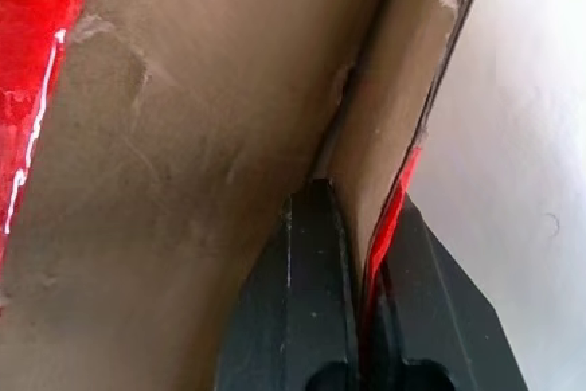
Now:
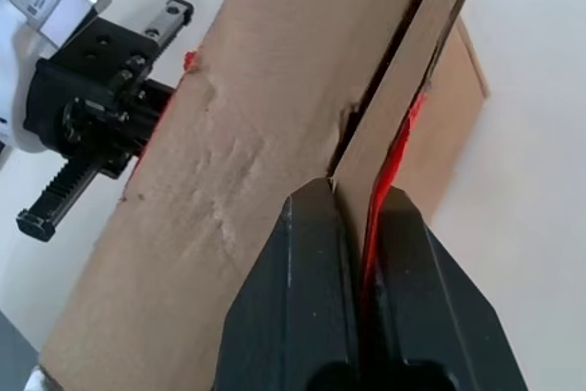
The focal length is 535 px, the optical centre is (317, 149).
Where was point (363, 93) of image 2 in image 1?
moved
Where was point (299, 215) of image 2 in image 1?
on the gripper
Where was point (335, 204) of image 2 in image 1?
on the gripper
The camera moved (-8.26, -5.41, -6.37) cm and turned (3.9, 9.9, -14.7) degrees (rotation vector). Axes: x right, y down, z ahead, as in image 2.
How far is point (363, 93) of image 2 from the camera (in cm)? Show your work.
Same point in image 1: it moved, so can't triangulate
Estimated depth ≈ 11.0 cm
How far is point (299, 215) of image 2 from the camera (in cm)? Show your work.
Same point in image 1: it moves with the camera, so can't triangulate
Estimated depth ≈ 7.6 cm
